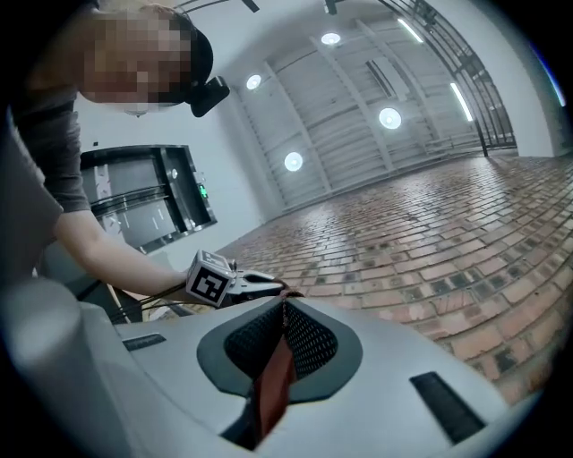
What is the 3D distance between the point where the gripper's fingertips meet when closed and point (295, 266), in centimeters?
63.7

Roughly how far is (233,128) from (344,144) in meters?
3.68

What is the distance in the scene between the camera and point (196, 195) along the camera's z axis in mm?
2497

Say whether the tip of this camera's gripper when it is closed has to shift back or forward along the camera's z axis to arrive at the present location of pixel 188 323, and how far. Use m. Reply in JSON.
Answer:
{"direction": "back", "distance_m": 0.048}

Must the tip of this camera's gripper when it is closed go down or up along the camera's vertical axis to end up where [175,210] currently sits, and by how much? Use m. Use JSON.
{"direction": "up", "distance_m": 0.385}

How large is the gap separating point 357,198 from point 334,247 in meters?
1.49

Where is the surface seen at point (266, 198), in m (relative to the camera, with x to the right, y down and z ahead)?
(-0.664, -0.987, 4.342)

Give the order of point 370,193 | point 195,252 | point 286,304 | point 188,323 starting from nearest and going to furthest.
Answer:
point 188,323, point 286,304, point 370,193, point 195,252

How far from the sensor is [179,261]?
1.92 m

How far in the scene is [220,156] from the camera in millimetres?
3192

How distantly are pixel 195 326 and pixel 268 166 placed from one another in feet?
16.51

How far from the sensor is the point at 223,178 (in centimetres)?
314.0

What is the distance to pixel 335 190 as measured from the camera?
12.191 feet

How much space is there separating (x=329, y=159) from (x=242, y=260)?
3.90 m

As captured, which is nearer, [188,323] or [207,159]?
[188,323]

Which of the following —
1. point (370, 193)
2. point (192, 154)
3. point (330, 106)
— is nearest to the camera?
point (370, 193)

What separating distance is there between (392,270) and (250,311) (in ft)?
1.62

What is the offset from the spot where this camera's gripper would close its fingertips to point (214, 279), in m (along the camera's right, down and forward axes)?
(-0.108, 0.029, 0.087)

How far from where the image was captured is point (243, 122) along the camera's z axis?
4.04 meters

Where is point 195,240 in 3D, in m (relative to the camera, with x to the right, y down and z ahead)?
(-1.711, 0.228, 2.259)

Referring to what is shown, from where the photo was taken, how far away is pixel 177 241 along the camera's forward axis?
1987 millimetres

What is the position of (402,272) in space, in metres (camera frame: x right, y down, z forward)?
(0.377, 0.144, 0.348)

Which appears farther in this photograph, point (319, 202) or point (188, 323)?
point (319, 202)

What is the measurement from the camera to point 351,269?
49.4 centimetres

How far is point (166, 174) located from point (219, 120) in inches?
111.13

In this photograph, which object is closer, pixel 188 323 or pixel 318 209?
pixel 188 323

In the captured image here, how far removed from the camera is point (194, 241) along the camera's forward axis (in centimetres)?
224.1
